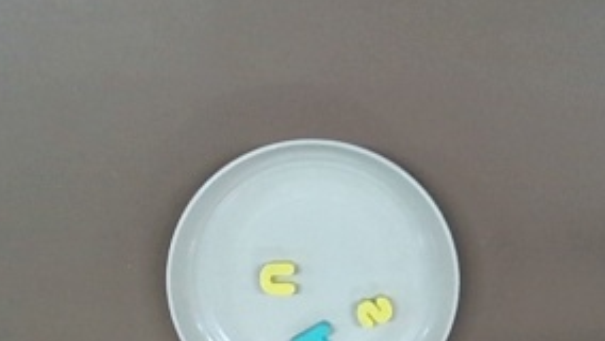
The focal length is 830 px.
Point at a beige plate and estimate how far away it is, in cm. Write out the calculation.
Location: (301, 201)
Endpoints: (167, 280), (459, 280)
Apparent span = 459 − 167 = 292 px
Actual span ≈ 19.9 cm
Depth = focal length × actual span ÷ apparent span = 830 × 19.9 ÷ 292 = 56.6 cm
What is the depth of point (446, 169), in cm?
56.1
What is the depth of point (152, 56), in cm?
54.7
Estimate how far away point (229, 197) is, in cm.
56.2
